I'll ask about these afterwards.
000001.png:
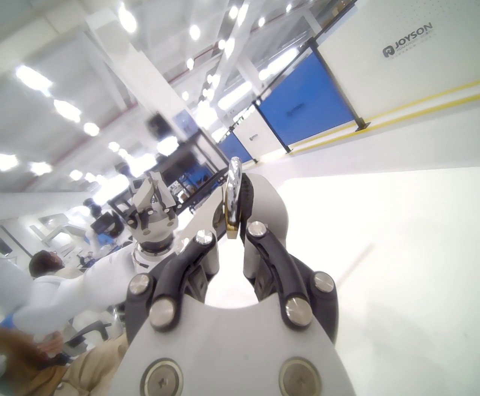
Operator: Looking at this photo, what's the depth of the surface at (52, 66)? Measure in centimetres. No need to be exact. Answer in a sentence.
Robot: The depth of the surface at (52, 66) is 283 centimeters.
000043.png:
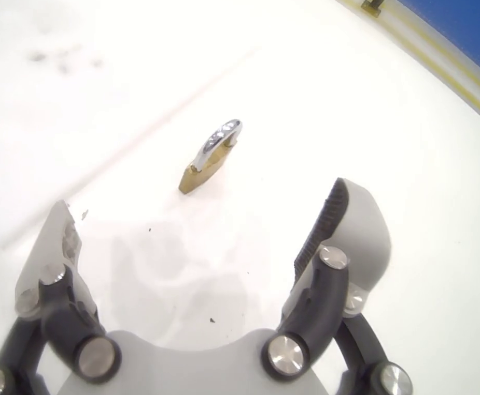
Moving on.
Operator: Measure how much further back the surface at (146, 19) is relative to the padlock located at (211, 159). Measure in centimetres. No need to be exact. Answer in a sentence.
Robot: Relative to the camera, the surface at (146, 19) is deeper than the padlock located at (211, 159) by 7 centimeters.
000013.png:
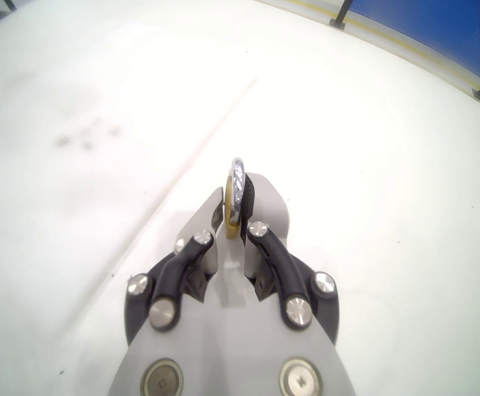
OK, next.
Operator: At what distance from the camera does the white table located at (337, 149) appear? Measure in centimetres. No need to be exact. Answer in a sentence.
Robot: The camera is separated from the white table located at (337, 149) by 19 centimeters.
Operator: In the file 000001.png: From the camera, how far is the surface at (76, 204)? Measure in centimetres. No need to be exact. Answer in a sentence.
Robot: Measured from the camera, the surface at (76, 204) is 531 centimeters away.
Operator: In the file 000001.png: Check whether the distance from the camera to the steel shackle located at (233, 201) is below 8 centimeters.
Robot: nope
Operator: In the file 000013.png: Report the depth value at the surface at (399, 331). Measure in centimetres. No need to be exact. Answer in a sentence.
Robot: The depth of the surface at (399, 331) is 13 centimeters.
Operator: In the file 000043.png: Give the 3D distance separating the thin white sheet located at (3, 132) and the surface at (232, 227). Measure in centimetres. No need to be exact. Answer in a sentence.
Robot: The vector from the thin white sheet located at (3, 132) to the surface at (232, 227) has a length of 18 centimeters.
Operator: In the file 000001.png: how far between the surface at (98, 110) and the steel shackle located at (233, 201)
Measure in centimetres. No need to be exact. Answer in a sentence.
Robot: The steel shackle located at (233, 201) lies at a distance from the surface at (98, 110) of about 600 centimeters.
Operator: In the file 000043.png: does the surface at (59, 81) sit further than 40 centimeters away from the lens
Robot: nope
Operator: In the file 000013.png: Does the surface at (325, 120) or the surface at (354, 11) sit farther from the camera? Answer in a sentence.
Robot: Of the surface at (325, 120) and the surface at (354, 11), the one farther from the camera is the surface at (354, 11).
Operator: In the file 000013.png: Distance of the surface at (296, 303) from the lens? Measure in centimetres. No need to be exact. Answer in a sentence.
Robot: The surface at (296, 303) has a depth from the camera of 6 centimeters.
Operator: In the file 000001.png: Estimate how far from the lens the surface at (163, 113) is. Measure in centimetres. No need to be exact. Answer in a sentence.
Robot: Relative to the camera, the surface at (163, 113) sits at a depth of 387 centimeters.
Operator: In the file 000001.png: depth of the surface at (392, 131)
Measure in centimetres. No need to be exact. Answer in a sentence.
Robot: The photo places the surface at (392, 131) at a depth of 156 centimeters.
